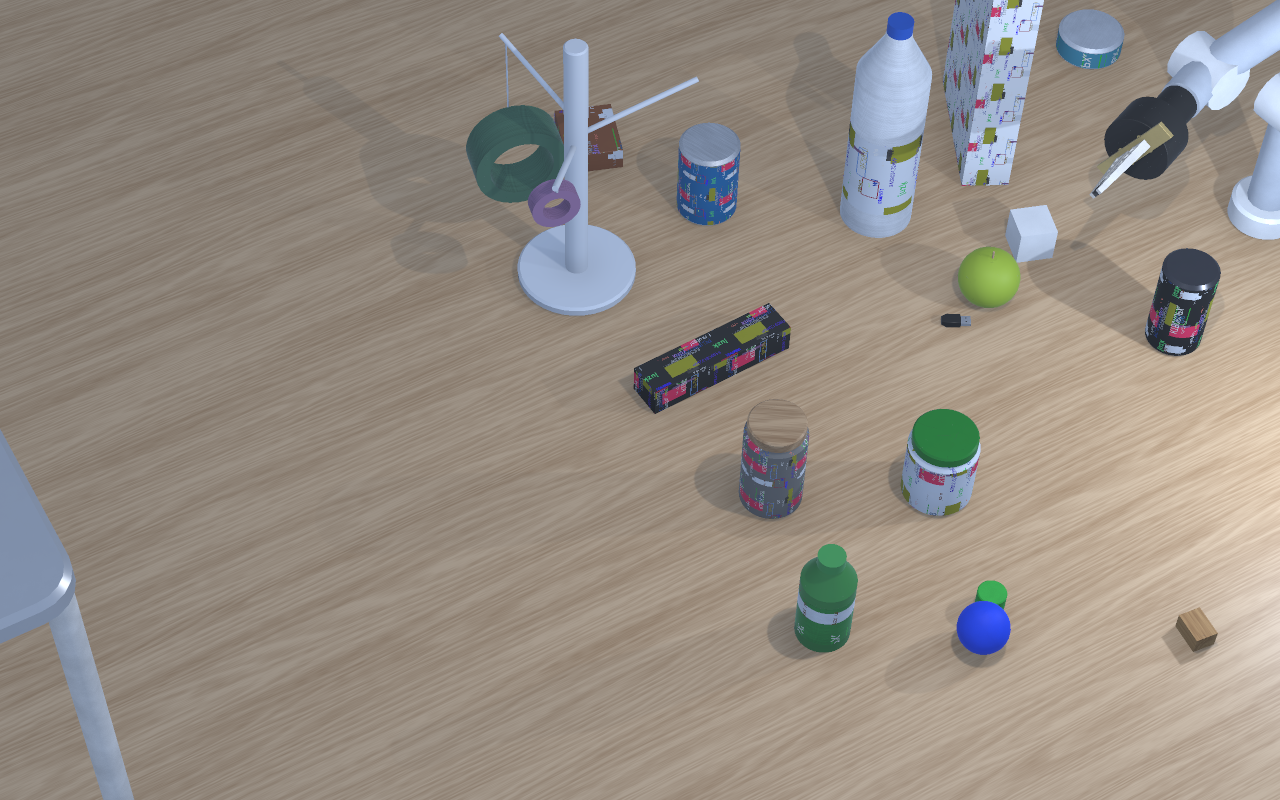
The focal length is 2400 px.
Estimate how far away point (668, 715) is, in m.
2.494
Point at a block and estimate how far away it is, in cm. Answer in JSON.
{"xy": [1196, 629], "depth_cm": 254.8}
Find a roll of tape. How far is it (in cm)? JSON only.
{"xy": [509, 135], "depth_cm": 274.3}
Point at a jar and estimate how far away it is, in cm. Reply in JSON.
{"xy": [941, 462], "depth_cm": 258.9}
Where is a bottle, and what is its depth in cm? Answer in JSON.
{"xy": [886, 132], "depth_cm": 279.3}
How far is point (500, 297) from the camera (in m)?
2.858
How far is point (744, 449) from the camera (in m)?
2.594
